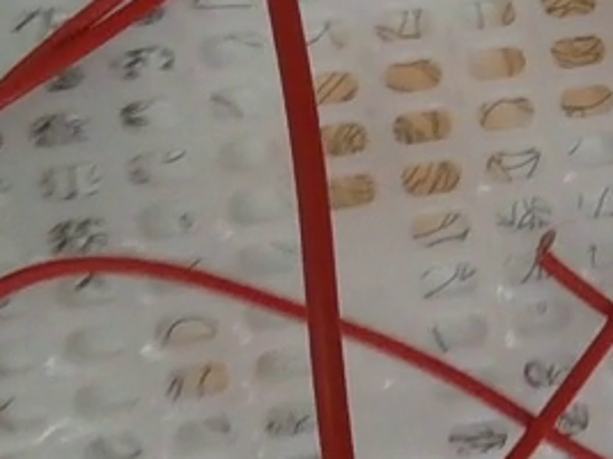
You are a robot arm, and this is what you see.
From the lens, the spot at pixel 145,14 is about 6.4 inches away.
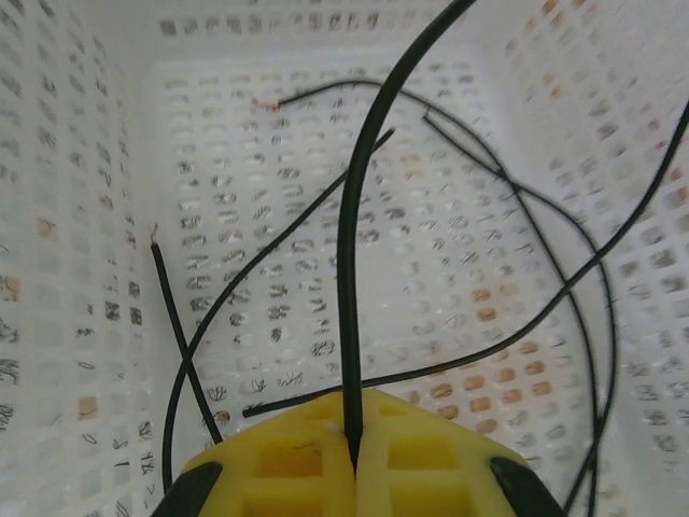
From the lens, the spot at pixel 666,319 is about 6.9 inches away.
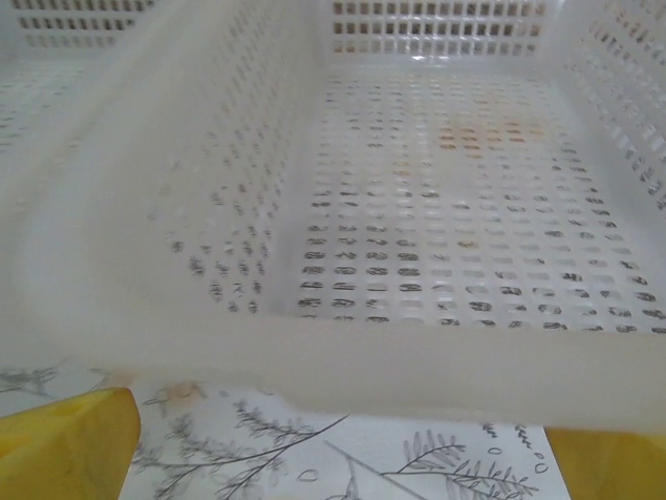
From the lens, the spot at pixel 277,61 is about 9.4 inches away.
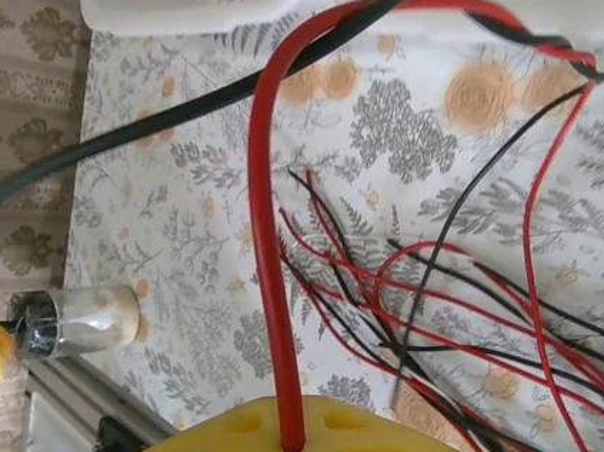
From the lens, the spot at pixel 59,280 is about 30.0 inches away.
